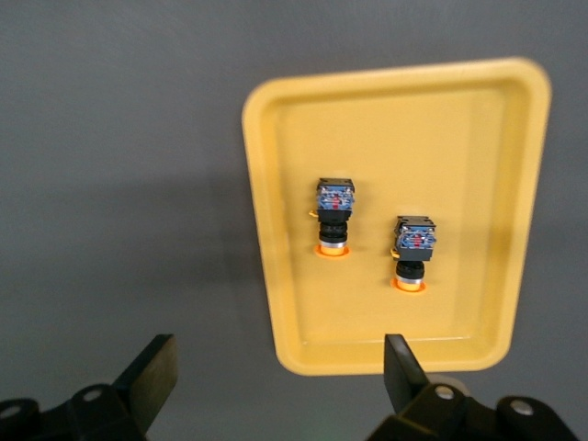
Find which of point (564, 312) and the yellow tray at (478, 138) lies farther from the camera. Point (564, 312).
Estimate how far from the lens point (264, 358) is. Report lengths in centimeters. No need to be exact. Approx. 46 centimeters.
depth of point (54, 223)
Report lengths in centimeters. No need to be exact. Approx. 40 centimeters.
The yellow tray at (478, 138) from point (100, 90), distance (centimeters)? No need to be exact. Approx. 37 centimeters.
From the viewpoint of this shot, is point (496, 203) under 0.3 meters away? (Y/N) N.
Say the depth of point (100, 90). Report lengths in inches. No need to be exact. Approx. 14 inches.
